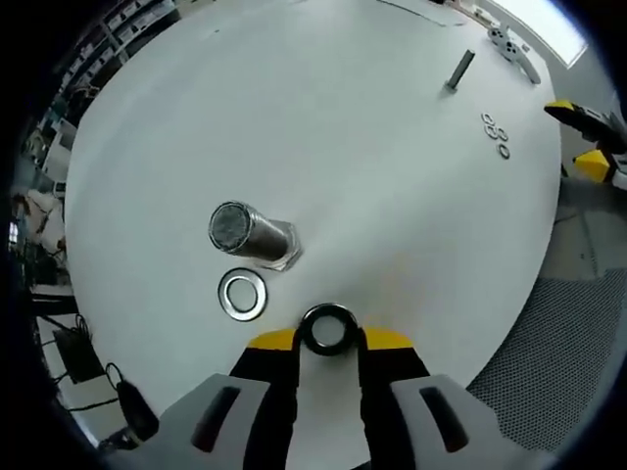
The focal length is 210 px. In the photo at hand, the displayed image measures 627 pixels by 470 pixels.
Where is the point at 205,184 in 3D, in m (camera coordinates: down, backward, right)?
(-0.045, -0.147, -0.099)

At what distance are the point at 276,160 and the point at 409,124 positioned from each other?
0.116 meters

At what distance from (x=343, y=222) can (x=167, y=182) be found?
16.8 centimetres

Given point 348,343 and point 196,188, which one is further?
point 196,188

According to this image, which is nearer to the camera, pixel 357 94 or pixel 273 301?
pixel 273 301

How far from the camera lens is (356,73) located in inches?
6.26

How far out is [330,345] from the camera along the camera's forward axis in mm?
125

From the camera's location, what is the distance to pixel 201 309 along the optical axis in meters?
0.133

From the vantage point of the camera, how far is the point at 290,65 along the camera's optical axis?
164 mm

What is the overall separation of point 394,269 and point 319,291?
2.03 inches

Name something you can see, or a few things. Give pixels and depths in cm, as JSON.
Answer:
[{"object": "washer", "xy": [327, 327], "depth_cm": 12.9}, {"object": "thick threaded stud", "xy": [249, 232], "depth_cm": 6.8}]

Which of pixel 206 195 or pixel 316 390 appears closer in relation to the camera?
pixel 316 390

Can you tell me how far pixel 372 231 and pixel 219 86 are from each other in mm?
227

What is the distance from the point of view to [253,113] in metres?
0.155

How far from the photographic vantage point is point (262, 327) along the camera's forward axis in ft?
0.428

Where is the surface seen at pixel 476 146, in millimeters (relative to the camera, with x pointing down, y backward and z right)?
(-88, -144, 144)

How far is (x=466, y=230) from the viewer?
0.441 ft

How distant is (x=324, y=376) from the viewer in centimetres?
12.4
